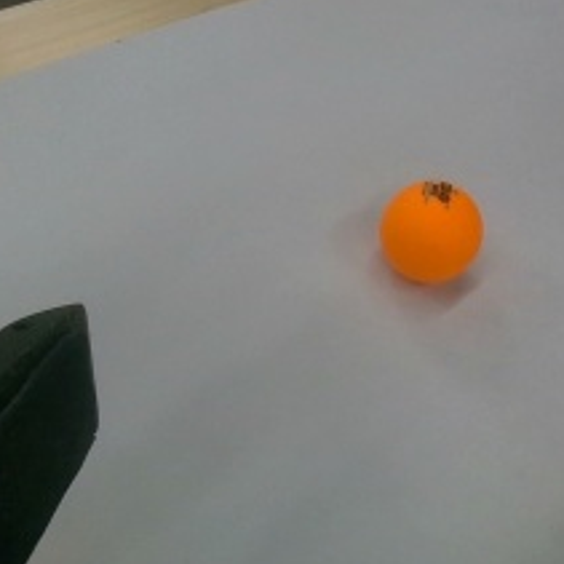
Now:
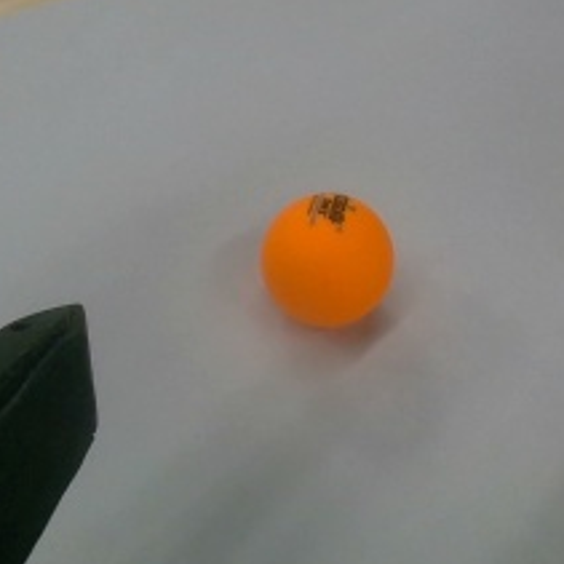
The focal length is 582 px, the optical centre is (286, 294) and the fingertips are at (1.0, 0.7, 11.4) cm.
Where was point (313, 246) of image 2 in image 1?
[426, 218]
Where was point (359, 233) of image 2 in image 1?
[460, 210]
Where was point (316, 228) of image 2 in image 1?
[429, 205]
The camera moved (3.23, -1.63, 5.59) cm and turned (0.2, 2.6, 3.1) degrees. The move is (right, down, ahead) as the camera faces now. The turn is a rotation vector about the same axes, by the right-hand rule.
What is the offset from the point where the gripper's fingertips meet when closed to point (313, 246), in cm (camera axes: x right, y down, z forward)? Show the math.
Same point in image 1: (426, 218)
Lens distortion: small
With the camera's turn undone = (426, 218) rotated by (-0.2, -2.6, -3.1) degrees = (394, 214)
Disparity in x = 394 − 313 = 81 px
Pixels from centre = 394 − 286 = 108 px
Depth = (focal length × move right − pixels from centre × move ahead) ÷ disparity = (582 × 3.23 − 108 × 5.59) ÷ 81 = (1879.86 − 603.72) ÷ 81 = 1276.14 ÷ 81 = 15.8 cm
Right of the camera = (x − centre x) × depth ÷ focal length = (313 − 286) × 15.8 ÷ 582 = 0.7 cm
Down from the camera = (y − centre y) × depth ÷ focal length = (246 − 294) × 15.8 ÷ 582 = -1.3 cm
Offset = (right, down, depth) − fingertips = (0.7, -1.3, 15.8) − (1.0, 0.7, 11.4) = (-0.3, -2.0, 4.4) cm
Would closing now pinch that exact spot? no
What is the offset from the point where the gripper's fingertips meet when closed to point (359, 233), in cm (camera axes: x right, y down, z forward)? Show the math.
Same point in image 1: (460, 210)
Lens distortion: small
With the camera's turn undone = (460, 210) rotated by (-0.2, -2.6, -3.1) degrees = (427, 205)
Disparity in x = 427 − 359 = 68 px
Pixels from centre = 427 − 286 = 141 px
Depth = (focal length × move right − pixels from centre × move ahead) ÷ disparity = (582 × 3.23 − 141 × 5.59) ÷ 68 = (1879.86 − 788.19) ÷ 68 = 1091.67 ÷ 68 = 16.1 cm
Right of the camera = (x − centre x) × depth ÷ focal length = (359 − 286) × 16.1 ÷ 582 = 2.0 cm
Down from the camera = (y − centre y) × depth ÷ focal length = (233 − 294) × 16.1 ÷ 582 = -1.7 cm
Offset = (right, down, depth) − fingertips = (2.0, -1.7, 16.1) − (1.0, 0.7, 11.4) = (1.0, -2.4, 4.7) cm
Would closing now pinch that exact spot? no
